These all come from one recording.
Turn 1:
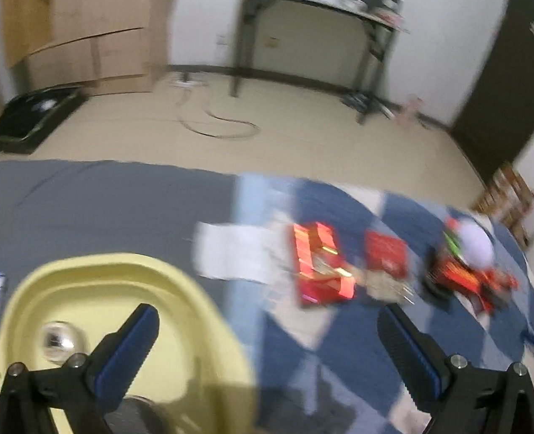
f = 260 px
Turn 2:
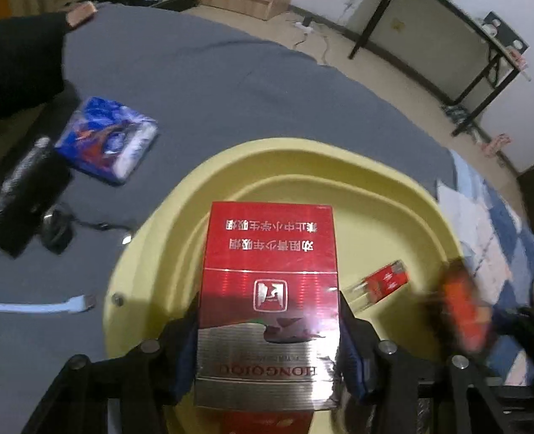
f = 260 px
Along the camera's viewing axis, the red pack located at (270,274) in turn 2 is 10.0 cm out.
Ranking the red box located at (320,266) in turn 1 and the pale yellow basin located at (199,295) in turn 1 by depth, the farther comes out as the red box.
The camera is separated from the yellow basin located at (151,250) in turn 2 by 13.4 cm.
